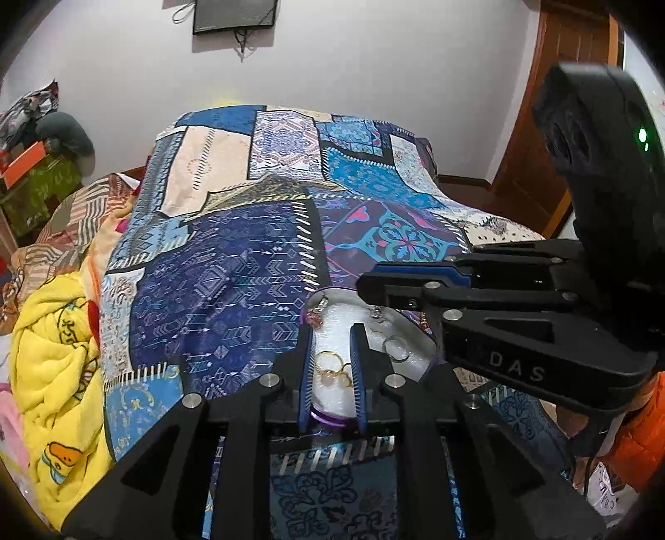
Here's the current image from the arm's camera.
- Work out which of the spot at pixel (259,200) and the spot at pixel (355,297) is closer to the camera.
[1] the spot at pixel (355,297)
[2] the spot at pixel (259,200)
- [1]
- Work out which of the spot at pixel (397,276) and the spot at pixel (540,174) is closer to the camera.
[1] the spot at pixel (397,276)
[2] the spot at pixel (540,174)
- [1]
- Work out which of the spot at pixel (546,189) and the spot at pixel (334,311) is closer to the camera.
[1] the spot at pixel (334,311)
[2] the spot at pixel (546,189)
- [1]
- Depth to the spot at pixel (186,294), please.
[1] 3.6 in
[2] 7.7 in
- [2]
